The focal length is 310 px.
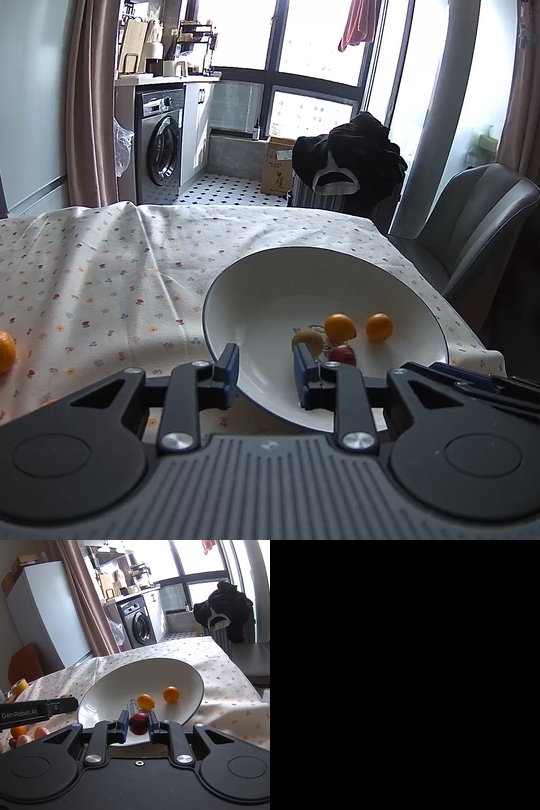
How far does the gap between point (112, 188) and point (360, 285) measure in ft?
3.92

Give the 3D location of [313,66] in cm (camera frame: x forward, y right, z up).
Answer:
(219.5, 36.9, 173.6)

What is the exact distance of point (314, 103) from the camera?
7.916 feet

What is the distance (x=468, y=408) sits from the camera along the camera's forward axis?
6.1cm

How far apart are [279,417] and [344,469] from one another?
0.12 metres

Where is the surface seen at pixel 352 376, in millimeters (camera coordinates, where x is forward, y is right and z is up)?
(94, 27, -34)

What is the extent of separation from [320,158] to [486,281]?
2.513 feet

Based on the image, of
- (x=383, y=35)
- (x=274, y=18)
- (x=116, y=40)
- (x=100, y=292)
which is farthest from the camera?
(x=274, y=18)

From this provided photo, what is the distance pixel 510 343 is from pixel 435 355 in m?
1.06

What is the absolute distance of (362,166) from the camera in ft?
3.49

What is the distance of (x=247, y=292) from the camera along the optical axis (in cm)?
27.6

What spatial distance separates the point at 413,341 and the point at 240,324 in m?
0.16

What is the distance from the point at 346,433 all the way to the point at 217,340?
0.16 m

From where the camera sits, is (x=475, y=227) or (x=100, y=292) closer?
(x=100, y=292)

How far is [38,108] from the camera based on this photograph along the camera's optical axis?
67.1 centimetres

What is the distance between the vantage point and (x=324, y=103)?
239.4cm

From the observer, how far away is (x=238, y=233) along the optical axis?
0.41 metres

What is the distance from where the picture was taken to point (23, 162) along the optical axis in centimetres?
69.0

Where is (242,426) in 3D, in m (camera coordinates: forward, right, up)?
(0.192, -0.019, -0.106)

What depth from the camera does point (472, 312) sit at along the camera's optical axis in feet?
3.15

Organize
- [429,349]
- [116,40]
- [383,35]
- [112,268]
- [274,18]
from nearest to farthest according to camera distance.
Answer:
[429,349] → [112,268] → [116,40] → [383,35] → [274,18]

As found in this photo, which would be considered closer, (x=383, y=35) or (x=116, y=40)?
(x=116, y=40)

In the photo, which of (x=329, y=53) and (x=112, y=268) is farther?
(x=329, y=53)
